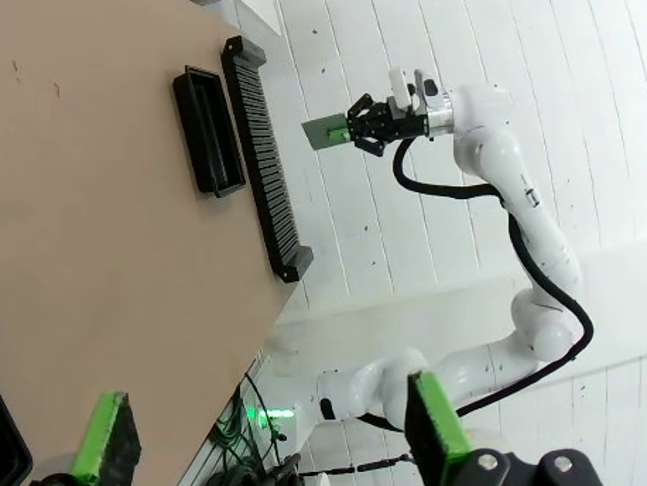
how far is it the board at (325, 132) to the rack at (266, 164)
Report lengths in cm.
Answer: 13.6 centimeters.
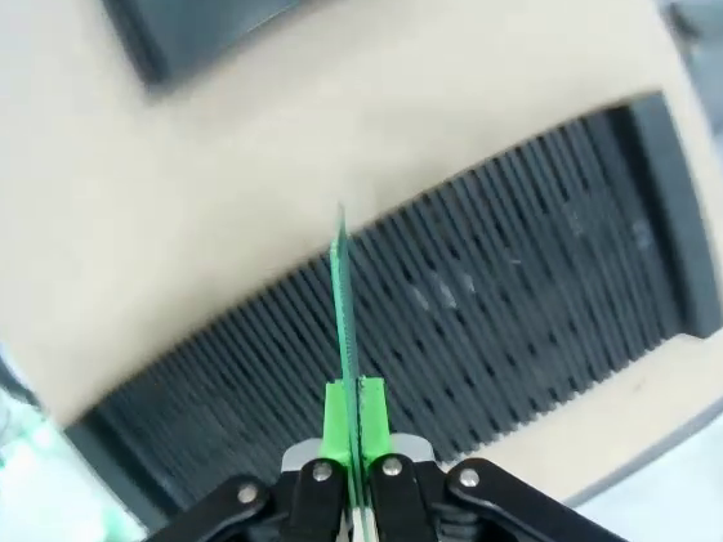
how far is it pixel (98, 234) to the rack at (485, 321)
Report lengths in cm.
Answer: 28.1 centimeters.
